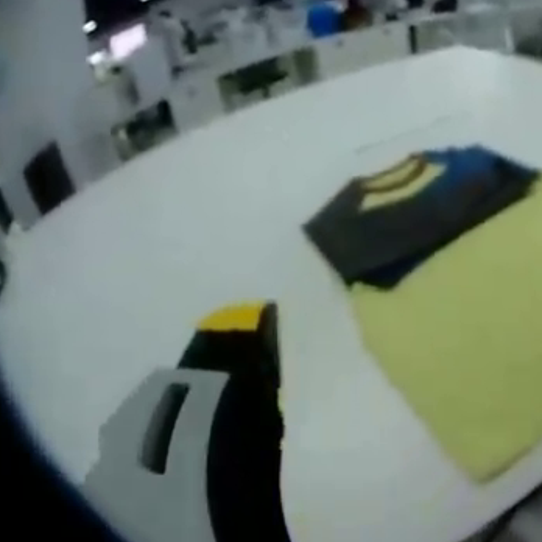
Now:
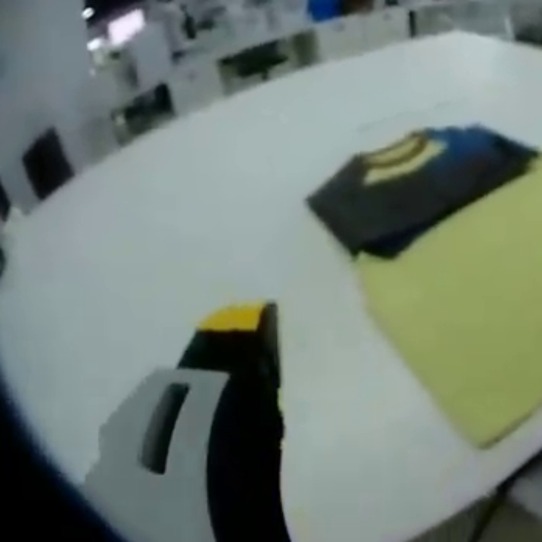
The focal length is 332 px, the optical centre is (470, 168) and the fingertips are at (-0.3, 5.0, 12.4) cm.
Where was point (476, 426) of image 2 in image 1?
[474, 460]
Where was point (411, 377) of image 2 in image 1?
[408, 410]
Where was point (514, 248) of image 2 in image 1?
[515, 276]
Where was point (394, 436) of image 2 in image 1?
[391, 468]
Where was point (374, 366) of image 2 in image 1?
[370, 398]
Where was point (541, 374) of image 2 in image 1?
out of view
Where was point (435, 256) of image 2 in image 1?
[433, 285]
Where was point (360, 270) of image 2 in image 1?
[355, 300]
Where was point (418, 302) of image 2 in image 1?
[415, 334]
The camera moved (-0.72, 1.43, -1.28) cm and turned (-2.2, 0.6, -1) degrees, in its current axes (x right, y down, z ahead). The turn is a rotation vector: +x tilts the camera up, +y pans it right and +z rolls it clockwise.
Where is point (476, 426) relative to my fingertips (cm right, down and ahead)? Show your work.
Same point in image 1: (474, 460)
Lens distortion: too large to triangulate
Depth by eye: about 20.3 cm
Right of the camera: about 0.5 cm
Down from the camera: about 20.3 cm
From the fingertips = (right, down, depth) - fingertips = (0.5, 20.3, 20.3) - (-0.3, 5.0, 12.4) = (0.8, 15.3, 7.9) cm
Is that point where the fingertips would close? no
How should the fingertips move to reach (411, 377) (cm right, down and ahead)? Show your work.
Same point in image 1: (408, 410)
Lens distortion: too large to triangulate
Depth by eye: about 24.1 cm
Right of the camera: about -5.0 cm
Down from the camera: about 18.0 cm
From the fingertips = (right, down, depth) - fingertips = (-5.0, 18.0, 24.1) - (-0.3, 5.0, 12.4) = (-4.7, 13.0, 11.7) cm
Is that point where the fingertips would close? no
